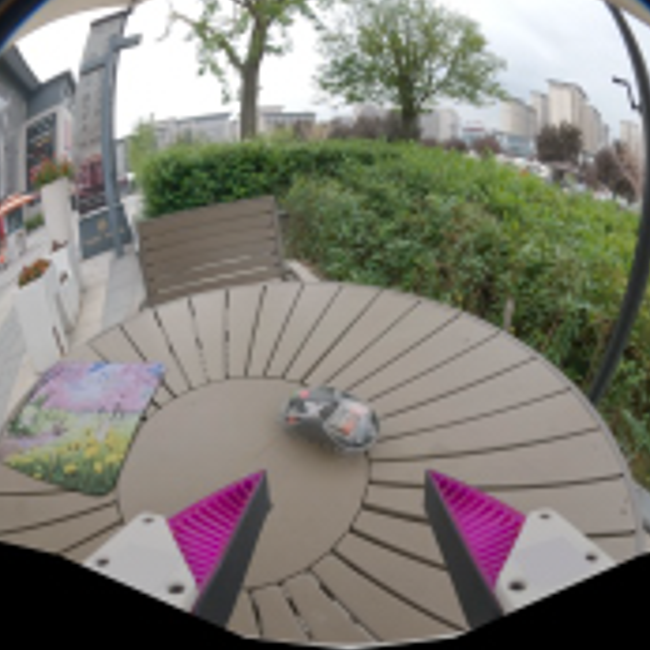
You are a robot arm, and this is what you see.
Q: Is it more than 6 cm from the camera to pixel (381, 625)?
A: Yes.
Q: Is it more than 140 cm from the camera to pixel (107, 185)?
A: Yes.
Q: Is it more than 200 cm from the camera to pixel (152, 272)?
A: No.
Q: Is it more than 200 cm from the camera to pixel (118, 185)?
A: Yes.
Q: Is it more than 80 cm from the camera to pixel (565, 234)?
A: Yes.
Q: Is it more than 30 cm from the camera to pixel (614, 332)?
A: Yes.
